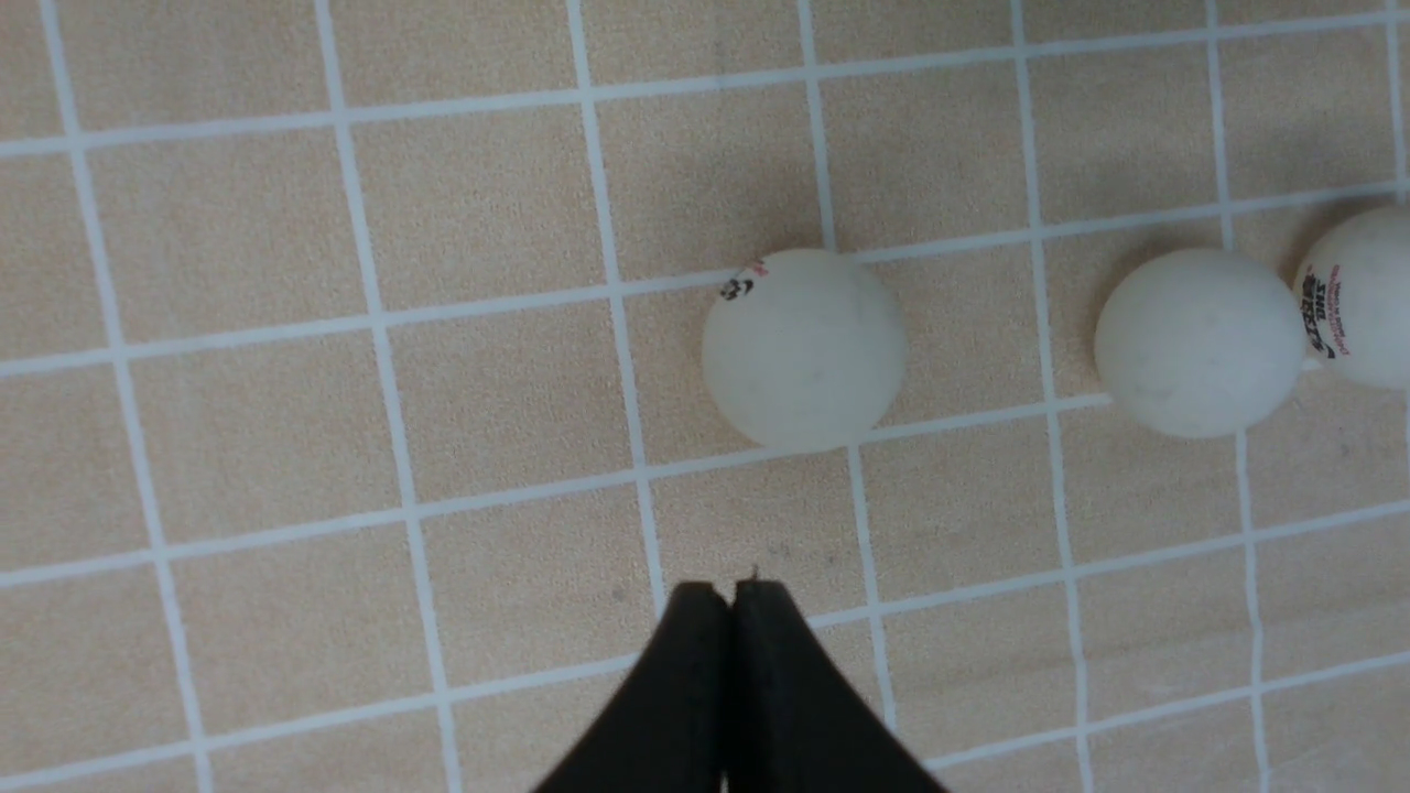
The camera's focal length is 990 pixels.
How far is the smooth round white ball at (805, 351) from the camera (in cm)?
18.4
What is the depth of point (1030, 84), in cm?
21.8
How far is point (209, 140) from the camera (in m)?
0.187
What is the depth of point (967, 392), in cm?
22.2
